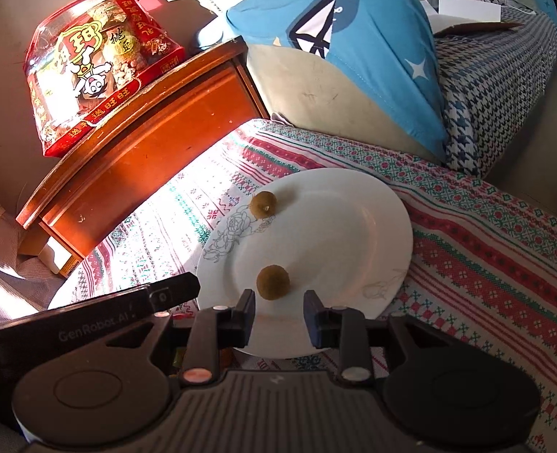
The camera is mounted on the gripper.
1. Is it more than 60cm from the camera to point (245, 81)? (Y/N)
N
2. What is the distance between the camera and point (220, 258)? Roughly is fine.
It's roughly 26cm from the lens.
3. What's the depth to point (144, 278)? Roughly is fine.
The camera is 31cm from point (144, 278).
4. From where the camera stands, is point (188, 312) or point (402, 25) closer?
It's point (402, 25).
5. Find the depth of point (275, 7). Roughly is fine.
About 24cm.
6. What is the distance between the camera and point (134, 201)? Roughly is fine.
Approximately 42cm.
